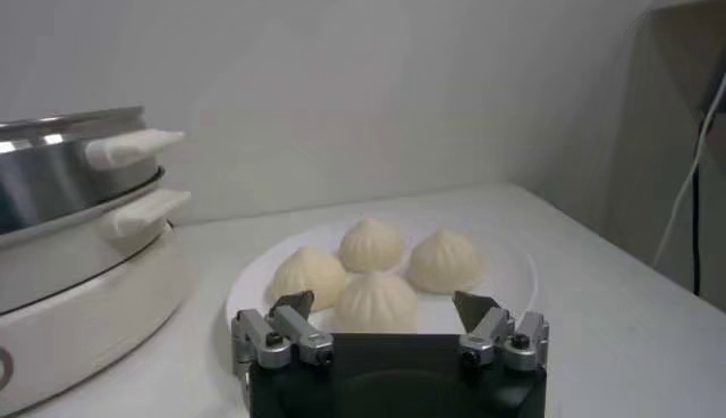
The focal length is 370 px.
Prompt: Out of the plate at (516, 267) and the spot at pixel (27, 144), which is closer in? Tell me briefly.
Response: Closer: the spot at pixel (27, 144)

